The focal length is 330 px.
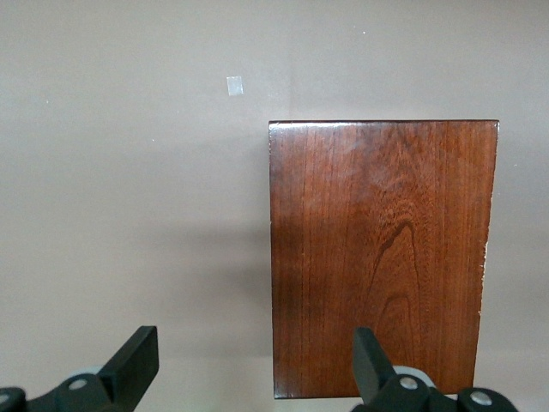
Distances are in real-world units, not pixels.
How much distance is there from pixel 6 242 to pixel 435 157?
0.710 metres

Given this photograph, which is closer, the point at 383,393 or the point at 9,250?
the point at 383,393

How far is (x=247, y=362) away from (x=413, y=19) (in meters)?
0.677

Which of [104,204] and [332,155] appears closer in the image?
[332,155]

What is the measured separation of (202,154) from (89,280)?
0.314 meters

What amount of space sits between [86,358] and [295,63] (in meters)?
0.666

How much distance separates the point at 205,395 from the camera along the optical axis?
2.135 feet

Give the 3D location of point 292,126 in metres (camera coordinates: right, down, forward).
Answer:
(0.016, -0.091, 0.362)

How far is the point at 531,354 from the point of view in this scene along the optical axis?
2.118ft

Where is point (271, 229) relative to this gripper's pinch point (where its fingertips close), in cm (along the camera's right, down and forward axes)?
(0.4, -4.0, 21.7)

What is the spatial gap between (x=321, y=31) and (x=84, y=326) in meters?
0.677

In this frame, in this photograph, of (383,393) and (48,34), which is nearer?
(383,393)

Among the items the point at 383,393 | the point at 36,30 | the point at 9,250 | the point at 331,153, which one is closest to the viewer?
the point at 383,393

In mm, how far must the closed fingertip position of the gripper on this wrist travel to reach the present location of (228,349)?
520

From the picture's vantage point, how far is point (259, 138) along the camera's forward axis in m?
0.569

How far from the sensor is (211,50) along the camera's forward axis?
0.543 m

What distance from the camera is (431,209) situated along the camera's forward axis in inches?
15.00

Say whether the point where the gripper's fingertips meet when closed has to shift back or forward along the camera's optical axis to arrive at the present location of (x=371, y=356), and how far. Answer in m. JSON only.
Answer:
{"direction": "back", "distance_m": 0.043}

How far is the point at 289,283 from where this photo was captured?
39.3 cm

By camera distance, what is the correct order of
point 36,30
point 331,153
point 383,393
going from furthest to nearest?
1. point 36,30
2. point 331,153
3. point 383,393

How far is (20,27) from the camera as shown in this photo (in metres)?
0.533

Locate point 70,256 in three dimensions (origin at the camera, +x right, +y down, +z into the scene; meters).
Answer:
(-0.374, 0.084, 0.598)

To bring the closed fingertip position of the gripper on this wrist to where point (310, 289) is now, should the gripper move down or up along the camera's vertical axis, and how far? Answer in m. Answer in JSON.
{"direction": "down", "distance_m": 0.033}

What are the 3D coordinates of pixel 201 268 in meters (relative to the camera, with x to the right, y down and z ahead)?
(-0.139, 0.107, 0.606)

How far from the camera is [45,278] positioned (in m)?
0.605

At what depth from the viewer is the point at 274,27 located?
53.9 cm

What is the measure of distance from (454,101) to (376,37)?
0.173 meters
